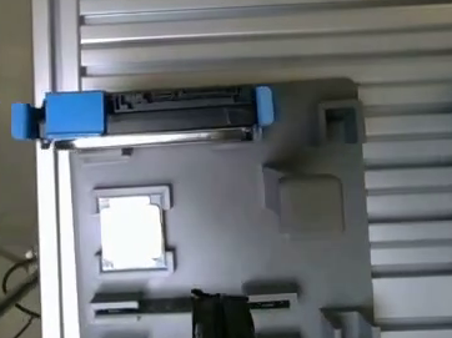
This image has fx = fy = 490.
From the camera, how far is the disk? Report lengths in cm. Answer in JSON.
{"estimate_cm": 21.8}
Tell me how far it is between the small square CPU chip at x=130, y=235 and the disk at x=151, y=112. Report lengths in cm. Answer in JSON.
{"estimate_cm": 15.7}
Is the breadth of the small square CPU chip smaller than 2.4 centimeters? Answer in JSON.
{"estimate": false}
